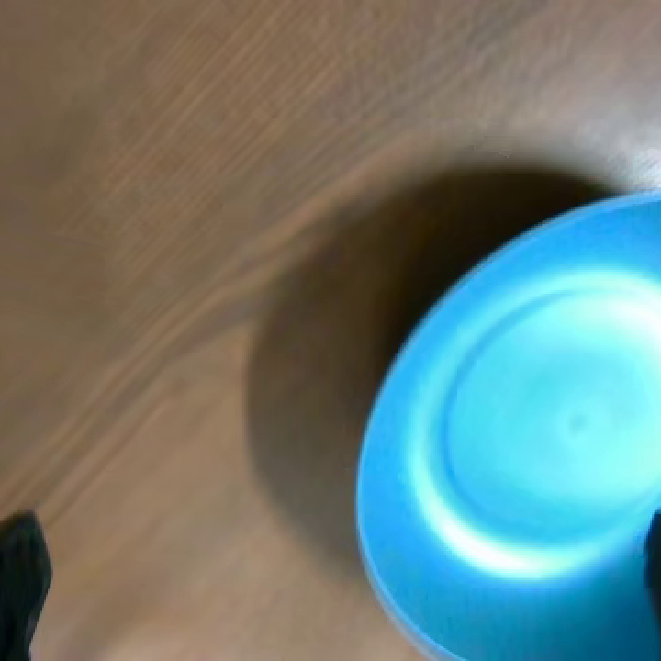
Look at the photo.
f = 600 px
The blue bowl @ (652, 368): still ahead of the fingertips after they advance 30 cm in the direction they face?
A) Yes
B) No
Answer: B
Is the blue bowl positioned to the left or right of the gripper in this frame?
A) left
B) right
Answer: B
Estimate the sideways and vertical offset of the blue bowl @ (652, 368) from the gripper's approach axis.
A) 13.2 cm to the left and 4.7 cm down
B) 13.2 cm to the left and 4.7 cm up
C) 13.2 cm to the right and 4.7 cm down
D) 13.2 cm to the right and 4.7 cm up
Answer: C
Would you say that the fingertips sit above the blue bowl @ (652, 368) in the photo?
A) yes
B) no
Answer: B
